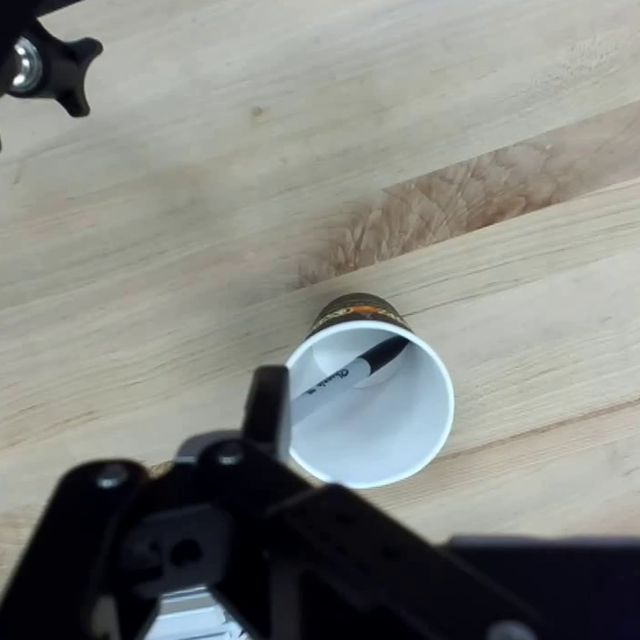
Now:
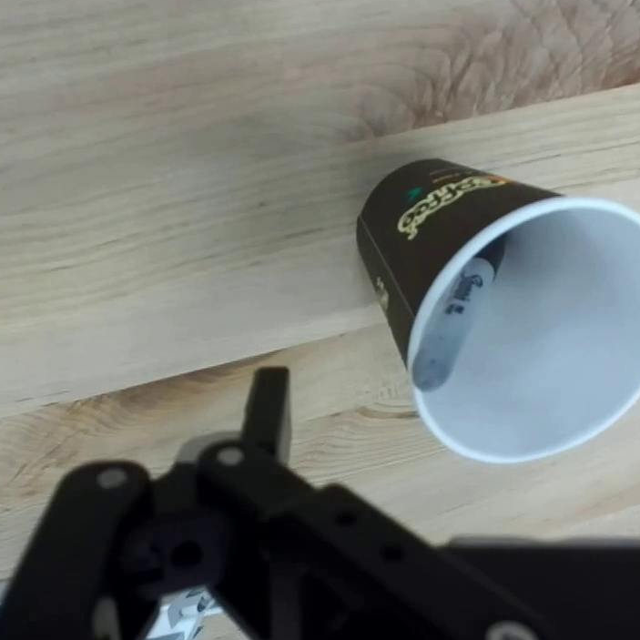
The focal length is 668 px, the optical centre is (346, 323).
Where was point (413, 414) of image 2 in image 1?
hidden
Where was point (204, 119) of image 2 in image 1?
[204, 288]
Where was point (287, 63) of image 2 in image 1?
[247, 250]
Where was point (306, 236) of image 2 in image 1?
[279, 350]
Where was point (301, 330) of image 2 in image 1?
hidden
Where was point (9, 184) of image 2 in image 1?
[103, 337]
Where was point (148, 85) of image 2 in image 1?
[170, 274]
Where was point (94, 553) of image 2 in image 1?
on the gripper
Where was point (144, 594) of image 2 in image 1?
on the gripper
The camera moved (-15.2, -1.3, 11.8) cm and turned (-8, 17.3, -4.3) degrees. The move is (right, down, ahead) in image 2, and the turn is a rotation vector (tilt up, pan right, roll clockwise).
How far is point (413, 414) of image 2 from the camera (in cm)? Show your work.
Match in image 1: hidden, so can't triangulate
Depth ≈ 33.8 cm
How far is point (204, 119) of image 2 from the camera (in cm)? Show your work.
Match in image 1: (204, 288)
Lens distortion: small
With the camera's turn undone = (204, 288) rotated by (8, -17.3, 4.3) degrees = (-27, 162)
Shift in x = -27 − 204 = -231 px
Pixels from centre = -27 − 346 = -373 px
Depth = (focal length × move right − pixels from centre × move ahead) ÷ shift = (668 × (-15.2) − (-373) × 11.8) ÷ (-231) = (-10153.6 − (-4401.4)) ÷ (-231) = -5752.2 ÷ (-231) = 24.9 cm
